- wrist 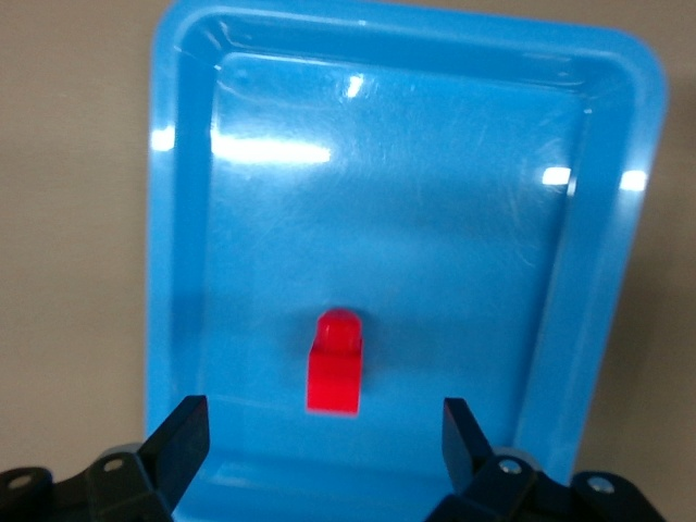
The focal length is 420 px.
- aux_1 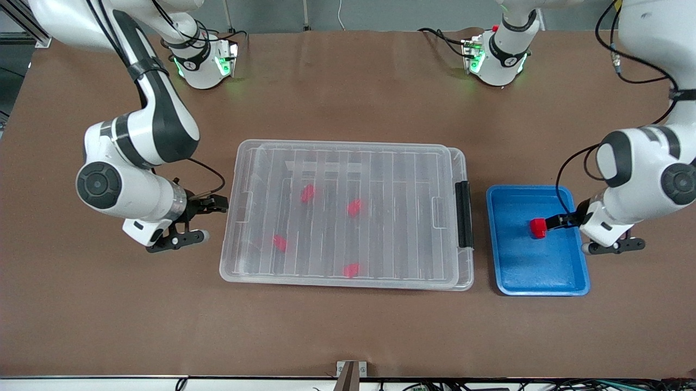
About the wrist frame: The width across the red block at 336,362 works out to 0.031 meters.
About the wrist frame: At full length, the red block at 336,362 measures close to 0.063 meters.
